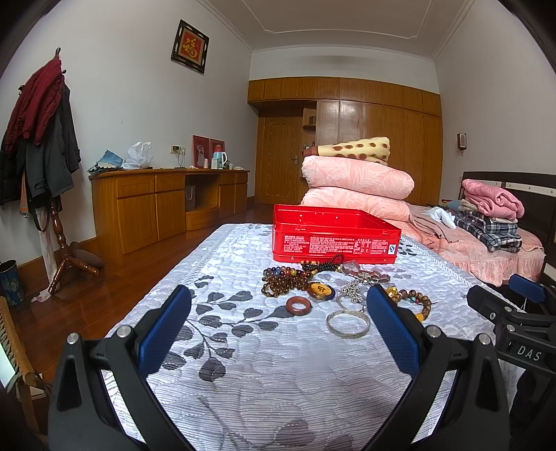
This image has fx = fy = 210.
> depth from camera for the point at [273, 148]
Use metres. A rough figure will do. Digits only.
4.23
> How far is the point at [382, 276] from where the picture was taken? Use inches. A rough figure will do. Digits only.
12
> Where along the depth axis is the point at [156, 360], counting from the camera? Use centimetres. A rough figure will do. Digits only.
6
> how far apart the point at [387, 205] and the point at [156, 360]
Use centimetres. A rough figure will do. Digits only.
122
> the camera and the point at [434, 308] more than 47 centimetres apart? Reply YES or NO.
NO
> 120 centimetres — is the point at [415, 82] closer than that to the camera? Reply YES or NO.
NO
